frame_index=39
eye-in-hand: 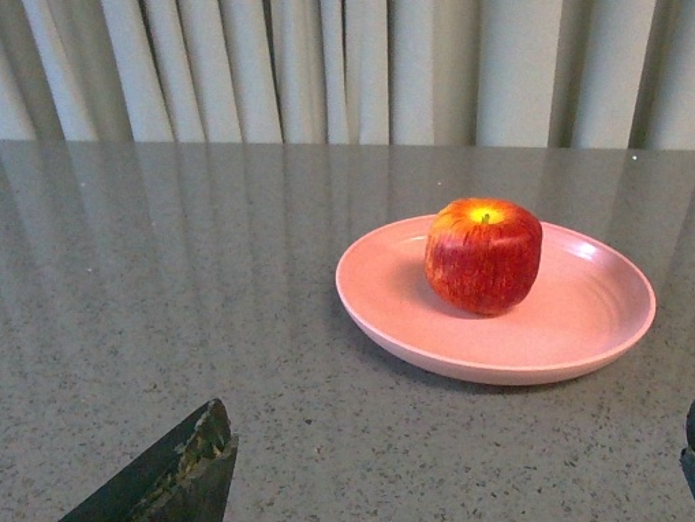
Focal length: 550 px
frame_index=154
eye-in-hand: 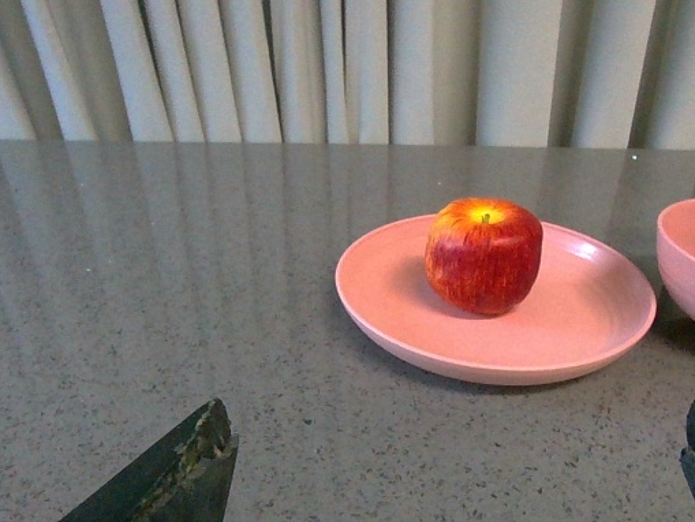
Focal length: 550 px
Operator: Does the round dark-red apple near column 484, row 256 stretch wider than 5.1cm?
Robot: Yes.
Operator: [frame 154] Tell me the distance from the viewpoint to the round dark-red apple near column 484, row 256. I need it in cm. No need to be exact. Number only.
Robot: 31
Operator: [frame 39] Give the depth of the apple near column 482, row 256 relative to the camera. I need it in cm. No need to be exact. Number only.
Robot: 31
